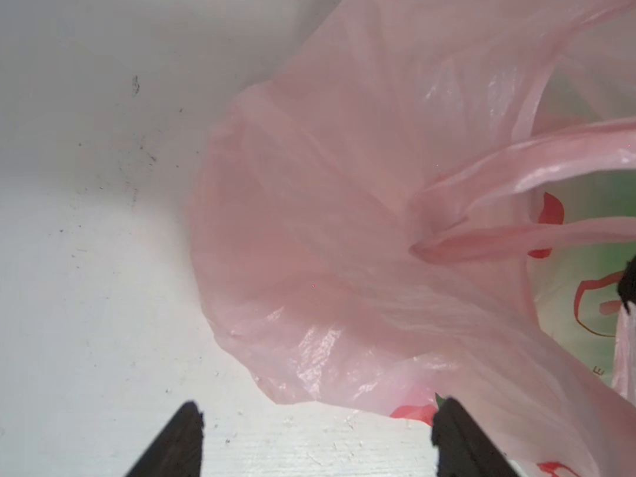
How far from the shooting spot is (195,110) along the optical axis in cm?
24.7

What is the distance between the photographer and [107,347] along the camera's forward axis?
8.99 inches

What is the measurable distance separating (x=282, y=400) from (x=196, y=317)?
0.07 m

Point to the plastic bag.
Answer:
(336, 214)

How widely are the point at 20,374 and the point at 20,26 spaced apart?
18.2 cm

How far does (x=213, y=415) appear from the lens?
0.24m

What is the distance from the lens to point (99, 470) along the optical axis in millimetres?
226

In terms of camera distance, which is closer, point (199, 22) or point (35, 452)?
point (35, 452)

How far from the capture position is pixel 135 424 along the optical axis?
0.23 metres

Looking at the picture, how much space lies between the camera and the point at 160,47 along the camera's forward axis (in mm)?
242

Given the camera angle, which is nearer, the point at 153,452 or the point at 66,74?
the point at 153,452

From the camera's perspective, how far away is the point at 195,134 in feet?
0.81

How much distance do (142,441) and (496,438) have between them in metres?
0.18

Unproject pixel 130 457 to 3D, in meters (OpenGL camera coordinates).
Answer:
(-0.102, -0.110, -0.230)

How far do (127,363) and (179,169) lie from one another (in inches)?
4.25

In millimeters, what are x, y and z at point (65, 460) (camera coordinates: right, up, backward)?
(-132, -107, -221)

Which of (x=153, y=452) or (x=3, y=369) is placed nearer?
(x=153, y=452)

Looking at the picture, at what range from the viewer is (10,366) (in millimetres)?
214
